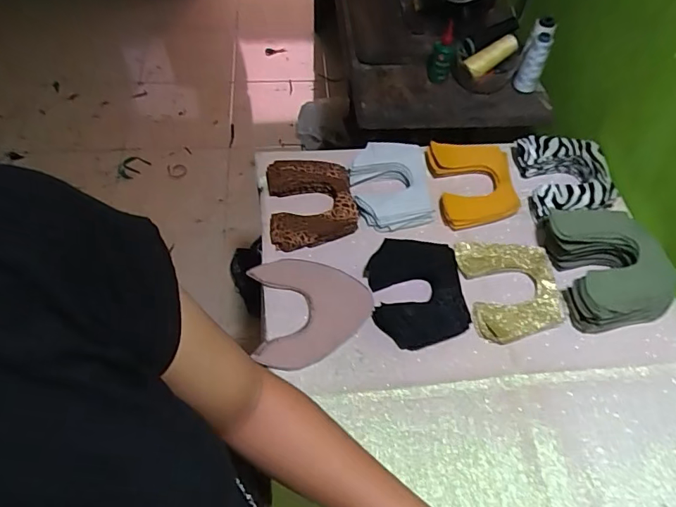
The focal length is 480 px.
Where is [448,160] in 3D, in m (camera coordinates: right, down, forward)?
(0.188, -0.159, 0.821)

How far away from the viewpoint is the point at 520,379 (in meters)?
0.636

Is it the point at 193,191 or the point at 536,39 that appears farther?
the point at 193,191

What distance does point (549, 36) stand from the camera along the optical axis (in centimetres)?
91.2

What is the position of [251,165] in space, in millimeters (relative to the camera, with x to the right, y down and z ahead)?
(-335, -341, 1856)

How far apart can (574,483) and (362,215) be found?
1.482 ft

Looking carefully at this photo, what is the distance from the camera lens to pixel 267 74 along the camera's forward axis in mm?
2321

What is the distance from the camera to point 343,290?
699mm

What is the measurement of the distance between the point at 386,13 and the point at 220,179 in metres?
0.964

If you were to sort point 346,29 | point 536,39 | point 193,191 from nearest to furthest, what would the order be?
point 536,39, point 346,29, point 193,191

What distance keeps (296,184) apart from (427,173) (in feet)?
0.748

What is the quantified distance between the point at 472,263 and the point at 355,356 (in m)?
0.232

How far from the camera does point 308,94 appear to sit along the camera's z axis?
230.0 cm

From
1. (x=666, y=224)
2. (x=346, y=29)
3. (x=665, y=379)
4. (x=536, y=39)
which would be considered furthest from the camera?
(x=346, y=29)

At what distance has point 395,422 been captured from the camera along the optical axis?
1.970 ft

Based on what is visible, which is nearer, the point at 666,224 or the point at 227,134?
the point at 666,224

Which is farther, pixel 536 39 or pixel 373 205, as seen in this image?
pixel 536 39

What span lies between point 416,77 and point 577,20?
1.290ft

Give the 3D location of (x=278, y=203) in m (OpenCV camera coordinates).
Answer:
(-0.098, -0.083, 0.797)

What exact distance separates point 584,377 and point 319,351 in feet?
1.162

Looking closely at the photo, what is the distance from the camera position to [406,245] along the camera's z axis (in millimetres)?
719

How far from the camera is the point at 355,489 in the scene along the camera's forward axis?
0.372 m

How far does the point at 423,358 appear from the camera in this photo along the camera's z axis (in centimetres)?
64.9
